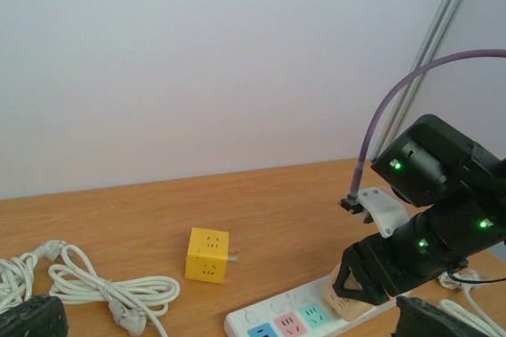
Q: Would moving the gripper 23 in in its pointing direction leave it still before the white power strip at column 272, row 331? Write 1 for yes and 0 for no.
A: 0
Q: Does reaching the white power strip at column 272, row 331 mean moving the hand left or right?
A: right
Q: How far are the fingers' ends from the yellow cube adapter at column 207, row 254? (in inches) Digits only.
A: 16.0
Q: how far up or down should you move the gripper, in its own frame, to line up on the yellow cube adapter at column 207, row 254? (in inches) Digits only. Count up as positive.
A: -8.8
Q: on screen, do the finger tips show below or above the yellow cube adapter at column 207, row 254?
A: below
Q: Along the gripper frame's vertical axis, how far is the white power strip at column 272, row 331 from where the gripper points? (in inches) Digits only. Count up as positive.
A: -11.1
